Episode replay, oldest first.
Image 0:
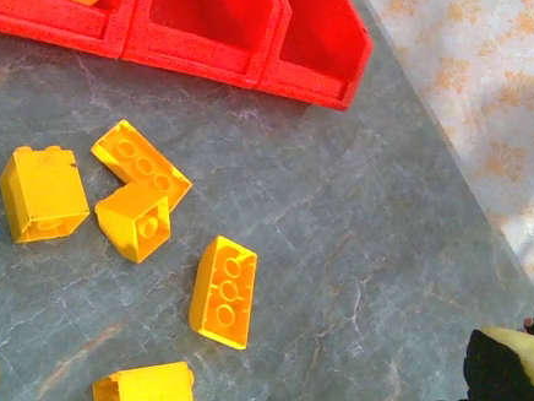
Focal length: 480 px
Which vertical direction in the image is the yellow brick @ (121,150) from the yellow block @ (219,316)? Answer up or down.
up
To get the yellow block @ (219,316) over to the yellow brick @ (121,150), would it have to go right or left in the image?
left
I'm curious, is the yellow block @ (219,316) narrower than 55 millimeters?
Yes
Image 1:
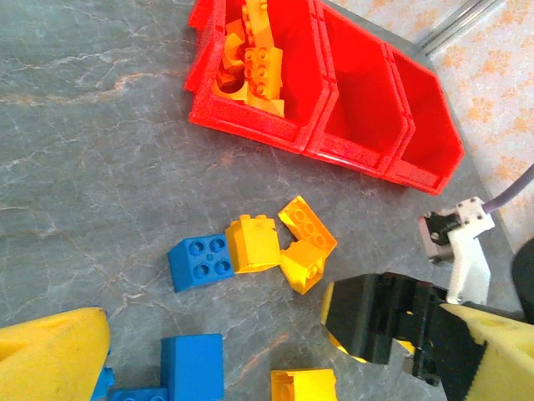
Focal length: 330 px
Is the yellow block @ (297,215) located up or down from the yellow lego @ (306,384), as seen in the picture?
up
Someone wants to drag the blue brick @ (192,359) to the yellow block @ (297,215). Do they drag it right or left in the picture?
right
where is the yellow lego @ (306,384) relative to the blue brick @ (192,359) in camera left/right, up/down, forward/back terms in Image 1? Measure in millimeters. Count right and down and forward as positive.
[76, 36, 36]
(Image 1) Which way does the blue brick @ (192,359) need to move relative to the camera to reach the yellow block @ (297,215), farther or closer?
farther
